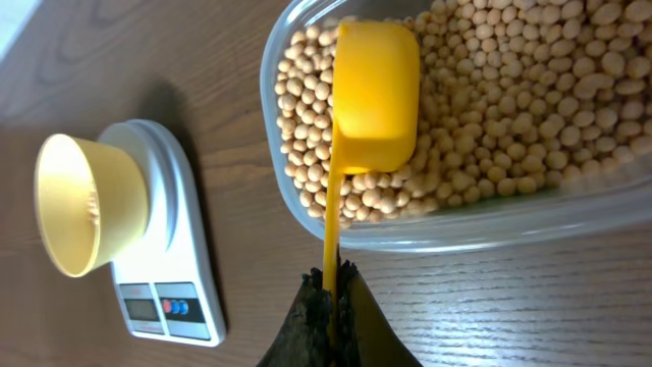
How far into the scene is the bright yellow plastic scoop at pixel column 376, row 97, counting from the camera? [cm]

roughly 11.5 centimetres

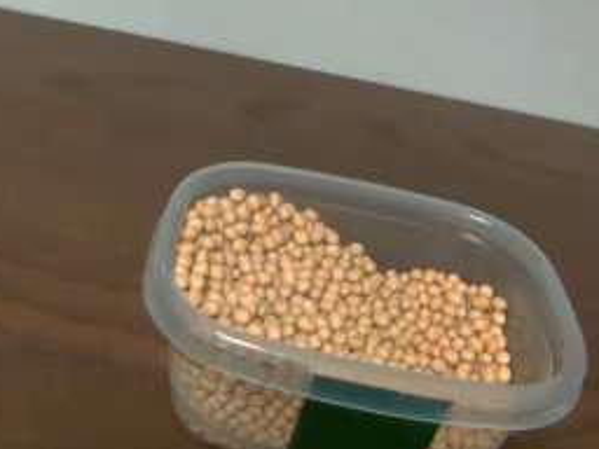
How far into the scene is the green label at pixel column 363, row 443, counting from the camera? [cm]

roughly 27.4 centimetres

